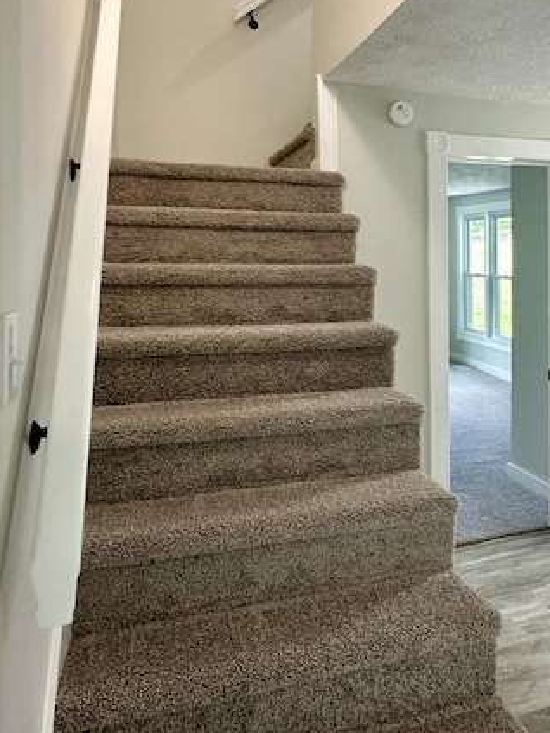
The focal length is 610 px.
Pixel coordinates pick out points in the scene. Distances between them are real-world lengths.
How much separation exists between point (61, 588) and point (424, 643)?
0.80 m

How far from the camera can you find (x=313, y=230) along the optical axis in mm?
2302

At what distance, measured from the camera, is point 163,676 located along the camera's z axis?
4.19ft

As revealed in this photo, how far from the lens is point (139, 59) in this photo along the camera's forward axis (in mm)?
3224

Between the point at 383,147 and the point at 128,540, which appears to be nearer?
the point at 128,540

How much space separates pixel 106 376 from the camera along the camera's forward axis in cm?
177

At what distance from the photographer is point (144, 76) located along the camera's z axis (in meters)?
3.24

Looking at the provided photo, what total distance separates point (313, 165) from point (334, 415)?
145 centimetres

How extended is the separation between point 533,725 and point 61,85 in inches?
87.1

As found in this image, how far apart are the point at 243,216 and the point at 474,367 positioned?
6736mm

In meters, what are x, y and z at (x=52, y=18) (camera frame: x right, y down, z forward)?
(-0.46, -0.74, 1.27)

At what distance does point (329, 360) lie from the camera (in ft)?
6.25

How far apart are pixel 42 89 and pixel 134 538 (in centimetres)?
93

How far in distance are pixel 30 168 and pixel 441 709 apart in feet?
4.44

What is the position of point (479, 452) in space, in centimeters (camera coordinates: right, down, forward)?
(160, 63, 467)

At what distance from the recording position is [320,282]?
212cm

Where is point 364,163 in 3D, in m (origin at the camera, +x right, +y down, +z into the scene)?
(0.39, -0.89, 2.52)

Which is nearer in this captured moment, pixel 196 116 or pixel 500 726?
pixel 500 726

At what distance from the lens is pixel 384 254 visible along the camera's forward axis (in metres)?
2.59

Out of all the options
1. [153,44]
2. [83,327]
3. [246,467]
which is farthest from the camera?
[153,44]

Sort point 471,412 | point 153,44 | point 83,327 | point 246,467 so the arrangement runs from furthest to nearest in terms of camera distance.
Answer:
point 471,412
point 153,44
point 246,467
point 83,327

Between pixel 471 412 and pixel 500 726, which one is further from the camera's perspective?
pixel 471 412

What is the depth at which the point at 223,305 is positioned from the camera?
2.04 meters
